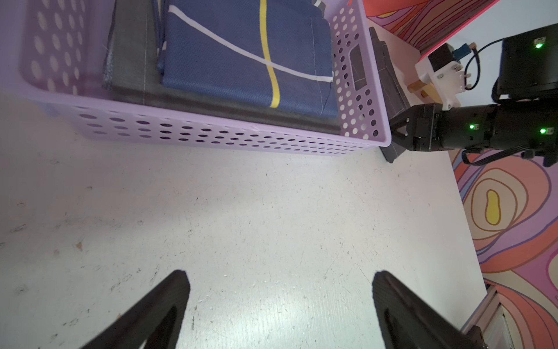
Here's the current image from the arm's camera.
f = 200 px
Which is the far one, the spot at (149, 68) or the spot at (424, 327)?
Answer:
The spot at (149, 68).
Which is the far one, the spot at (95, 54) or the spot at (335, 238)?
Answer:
The spot at (335, 238).
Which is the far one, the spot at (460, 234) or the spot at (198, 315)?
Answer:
The spot at (460, 234).
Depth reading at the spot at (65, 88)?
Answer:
About 13.4 centimetres.
